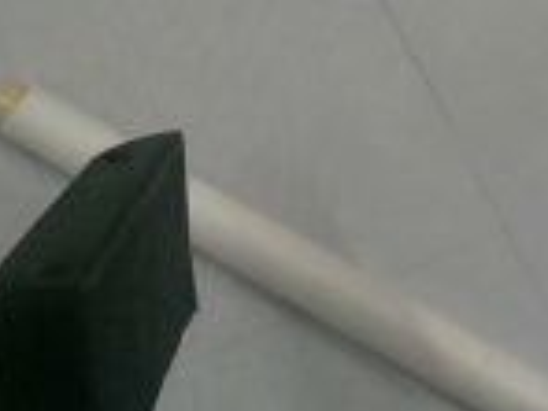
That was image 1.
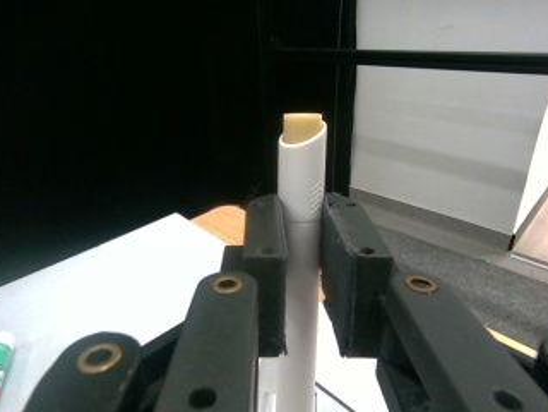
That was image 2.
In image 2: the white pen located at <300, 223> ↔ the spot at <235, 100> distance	1170 millimeters.
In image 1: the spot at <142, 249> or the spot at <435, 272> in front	The spot at <142, 249>.
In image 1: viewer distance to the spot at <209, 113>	191 millimeters.
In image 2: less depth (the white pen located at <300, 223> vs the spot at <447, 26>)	The white pen located at <300, 223>.
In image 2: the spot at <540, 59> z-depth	749 millimeters.
